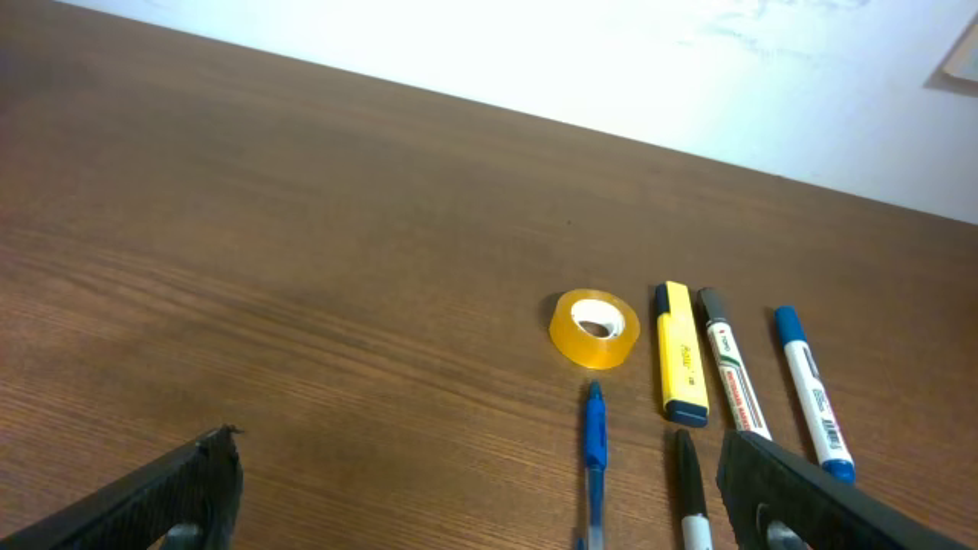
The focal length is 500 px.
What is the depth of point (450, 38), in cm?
56.4
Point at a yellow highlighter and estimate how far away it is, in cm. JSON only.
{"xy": [683, 388], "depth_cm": 29.3}
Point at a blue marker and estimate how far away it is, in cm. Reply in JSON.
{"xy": [819, 417], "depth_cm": 29.2}
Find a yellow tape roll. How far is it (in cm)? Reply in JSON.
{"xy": [592, 310], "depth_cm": 33.2}
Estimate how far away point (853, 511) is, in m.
0.063
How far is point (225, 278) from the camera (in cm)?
31.8
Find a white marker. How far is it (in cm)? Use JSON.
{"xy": [741, 397], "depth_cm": 29.6}
